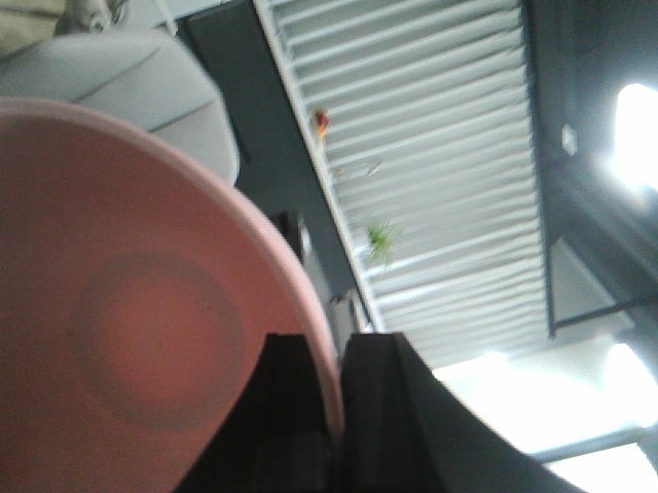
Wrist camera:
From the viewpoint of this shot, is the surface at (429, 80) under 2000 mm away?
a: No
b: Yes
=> a: No
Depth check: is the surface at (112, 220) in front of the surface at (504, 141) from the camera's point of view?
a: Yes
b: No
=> a: Yes
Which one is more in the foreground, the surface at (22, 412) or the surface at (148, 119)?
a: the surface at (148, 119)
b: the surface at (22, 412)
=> b: the surface at (22, 412)
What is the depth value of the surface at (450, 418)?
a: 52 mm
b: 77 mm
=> b: 77 mm
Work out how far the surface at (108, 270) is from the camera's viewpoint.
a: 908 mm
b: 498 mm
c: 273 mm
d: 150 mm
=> d: 150 mm
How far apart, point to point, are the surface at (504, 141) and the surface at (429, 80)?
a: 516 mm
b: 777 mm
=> b: 777 mm
